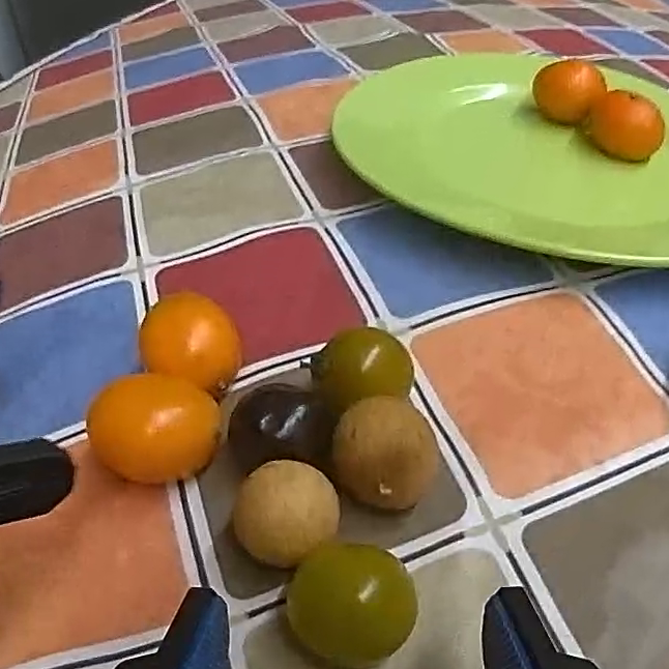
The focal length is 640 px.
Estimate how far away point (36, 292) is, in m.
0.24
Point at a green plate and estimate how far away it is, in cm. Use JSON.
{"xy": [452, 139], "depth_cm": 29.2}
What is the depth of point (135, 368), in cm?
20.7
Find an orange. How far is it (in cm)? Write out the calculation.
Pixel: (152, 429)
Edge pixels: (153, 374), (153, 483)
Size in the image = 483 - 374 = 109 px
Physical size: about 2.9 cm
Depth = focal length * physical size / size in the image = 640 * 2.9 / 109 = 17.0 cm
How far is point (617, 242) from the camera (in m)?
0.22
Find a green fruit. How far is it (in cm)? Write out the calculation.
Pixel: (348, 611)
Edge pixels: (290, 585), (413, 625)
Size in the image = sqrt((413 - 290)^2 + (625 - 585)^2) = 129 px
Physical size: about 2.8 cm
Depth = focal length * physical size / size in the image = 640 * 2.8 / 129 = 13.9 cm
